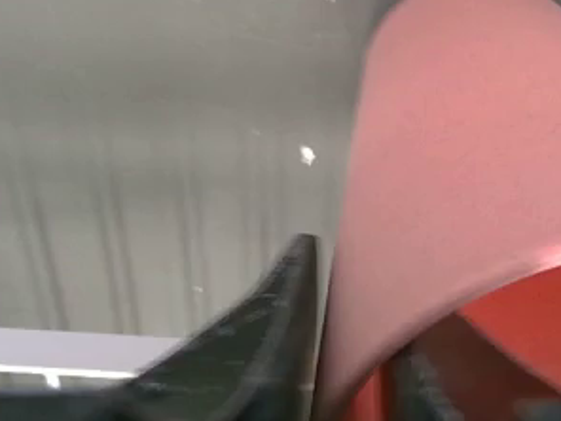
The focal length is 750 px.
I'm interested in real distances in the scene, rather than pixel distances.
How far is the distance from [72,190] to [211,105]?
0.189 feet

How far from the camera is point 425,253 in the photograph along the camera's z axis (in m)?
0.091

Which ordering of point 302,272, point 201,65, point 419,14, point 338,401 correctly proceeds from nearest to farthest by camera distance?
point 338,401, point 302,272, point 419,14, point 201,65

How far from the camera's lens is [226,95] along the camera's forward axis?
218 mm

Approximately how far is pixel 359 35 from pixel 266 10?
0.086 feet

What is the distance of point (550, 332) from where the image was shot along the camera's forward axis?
0.152 meters

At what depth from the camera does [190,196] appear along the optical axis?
0.795ft

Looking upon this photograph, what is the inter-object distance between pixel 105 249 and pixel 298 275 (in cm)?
15.5

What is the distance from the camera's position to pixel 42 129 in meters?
0.232

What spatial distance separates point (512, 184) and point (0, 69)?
17.3 cm

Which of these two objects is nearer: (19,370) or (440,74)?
(440,74)

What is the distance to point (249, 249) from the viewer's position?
0.254 m

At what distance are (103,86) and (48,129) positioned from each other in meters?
0.025

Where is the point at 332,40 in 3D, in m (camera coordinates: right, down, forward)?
(0.015, -0.047, 0.203)

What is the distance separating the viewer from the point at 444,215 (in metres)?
0.094

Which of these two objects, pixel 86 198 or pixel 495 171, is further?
pixel 86 198

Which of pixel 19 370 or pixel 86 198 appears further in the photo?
pixel 86 198

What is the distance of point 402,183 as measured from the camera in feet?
0.352

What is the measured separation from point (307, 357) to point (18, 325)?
0.683ft

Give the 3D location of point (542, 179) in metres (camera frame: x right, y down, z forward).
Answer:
(0.033, -0.004, 0.090)

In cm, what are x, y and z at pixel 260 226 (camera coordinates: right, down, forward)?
(-0.6, 0.5, 24.7)

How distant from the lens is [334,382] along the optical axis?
0.095 meters

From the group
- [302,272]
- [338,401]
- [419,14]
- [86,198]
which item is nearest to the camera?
[338,401]
